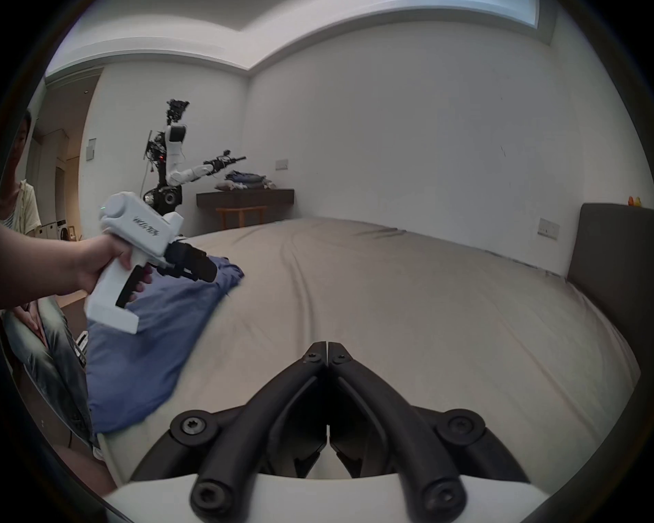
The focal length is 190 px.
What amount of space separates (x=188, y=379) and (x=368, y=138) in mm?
1496

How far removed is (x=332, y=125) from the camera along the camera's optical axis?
1.29 m

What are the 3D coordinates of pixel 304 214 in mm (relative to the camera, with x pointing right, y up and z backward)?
(-199, 412, -1674)

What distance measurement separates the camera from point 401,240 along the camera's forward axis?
3.143 feet

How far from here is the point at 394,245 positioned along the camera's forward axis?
2.797ft

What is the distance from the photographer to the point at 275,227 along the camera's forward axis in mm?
1113

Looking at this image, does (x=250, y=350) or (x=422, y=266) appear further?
(x=422, y=266)

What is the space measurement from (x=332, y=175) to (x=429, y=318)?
1332 mm

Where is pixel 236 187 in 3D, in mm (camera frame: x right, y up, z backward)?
(-703, 574, -1333)

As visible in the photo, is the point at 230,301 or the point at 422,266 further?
the point at 422,266

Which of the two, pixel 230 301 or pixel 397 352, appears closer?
pixel 397 352

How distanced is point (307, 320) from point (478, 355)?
0.31m

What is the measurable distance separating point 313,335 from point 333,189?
132.8 centimetres

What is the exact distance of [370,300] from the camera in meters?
0.41

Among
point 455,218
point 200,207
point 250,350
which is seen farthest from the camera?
point 200,207

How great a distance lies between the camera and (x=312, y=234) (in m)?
0.97

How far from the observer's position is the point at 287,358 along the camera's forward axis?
24.8 centimetres

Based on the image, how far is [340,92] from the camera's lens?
3.795 feet

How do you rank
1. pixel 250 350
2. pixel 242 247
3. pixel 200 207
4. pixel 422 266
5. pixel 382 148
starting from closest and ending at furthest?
pixel 250 350 < pixel 422 266 < pixel 242 247 < pixel 382 148 < pixel 200 207

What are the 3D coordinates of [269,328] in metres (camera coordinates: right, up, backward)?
(-0.098, -0.112, -0.306)

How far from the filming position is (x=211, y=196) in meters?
1.48

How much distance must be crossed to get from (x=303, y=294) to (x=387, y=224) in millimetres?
1025

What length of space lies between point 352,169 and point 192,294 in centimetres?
130.1
